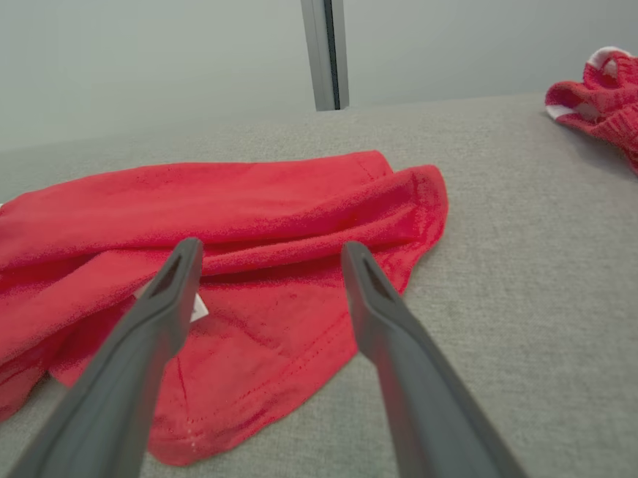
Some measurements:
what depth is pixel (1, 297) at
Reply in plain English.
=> Pixel (1, 297) lies at roughly 170 mm from the camera.
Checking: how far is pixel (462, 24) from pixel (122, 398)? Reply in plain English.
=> The direct distance between pixel (462, 24) and pixel (122, 398) works out to 659 mm.
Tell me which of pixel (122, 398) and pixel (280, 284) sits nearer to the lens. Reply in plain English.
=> Of pixel (122, 398) and pixel (280, 284), nearest the camera position is pixel (122, 398).
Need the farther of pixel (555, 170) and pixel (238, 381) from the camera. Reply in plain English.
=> In terms of distance to the camera, between pixel (555, 170) and pixel (238, 381) the larger belongs to pixel (555, 170).
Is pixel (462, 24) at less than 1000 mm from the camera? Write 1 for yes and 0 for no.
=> 1
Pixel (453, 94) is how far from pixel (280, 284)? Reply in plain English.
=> The vector from pixel (280, 284) to pixel (453, 94) has a length of 574 mm.
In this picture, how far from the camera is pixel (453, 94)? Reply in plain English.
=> Relative to the camera, pixel (453, 94) sits at a depth of 626 mm.
